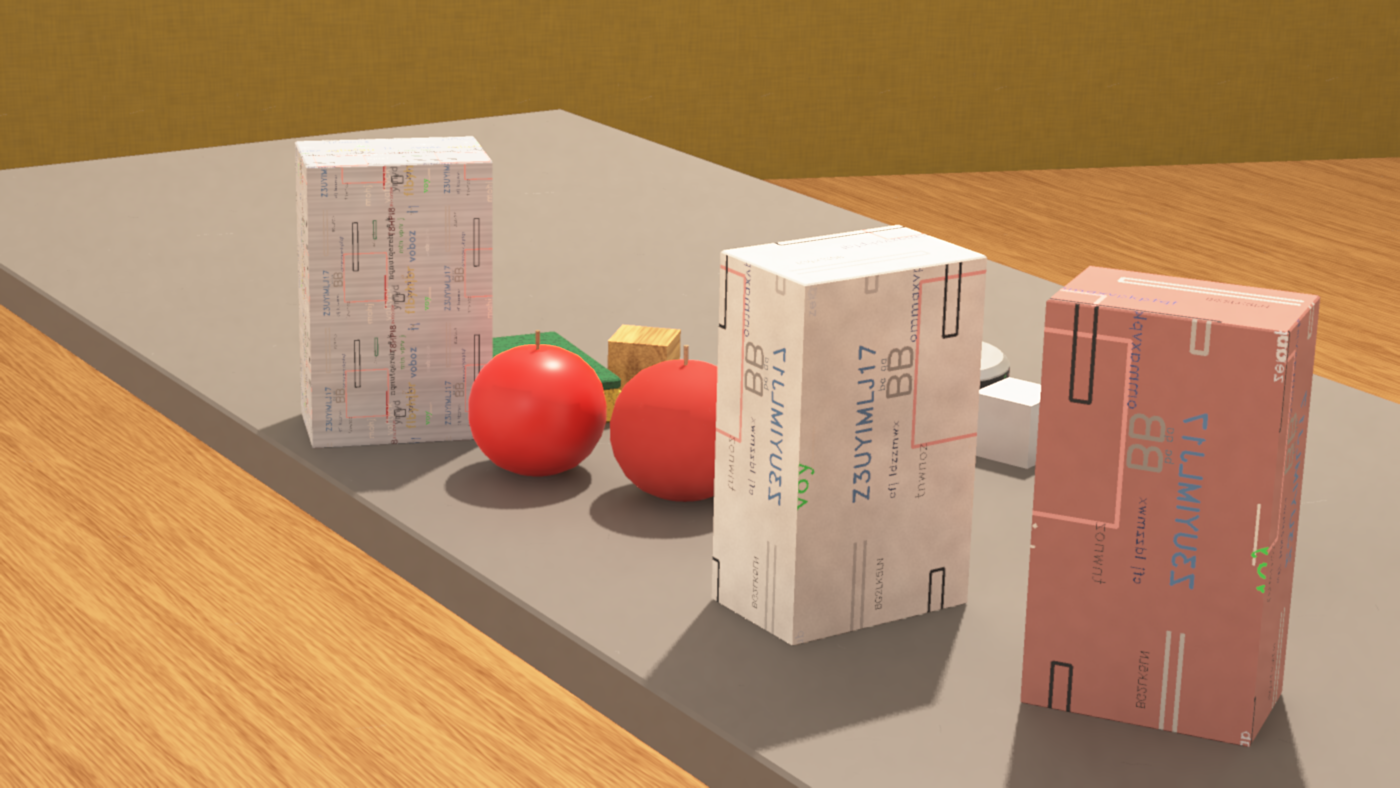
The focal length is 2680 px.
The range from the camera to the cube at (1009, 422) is 1.4 metres.
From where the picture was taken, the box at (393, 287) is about 1.4 metres away.
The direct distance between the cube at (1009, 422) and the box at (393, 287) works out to 0.3 metres.
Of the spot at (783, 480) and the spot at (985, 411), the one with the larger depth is the spot at (985, 411).
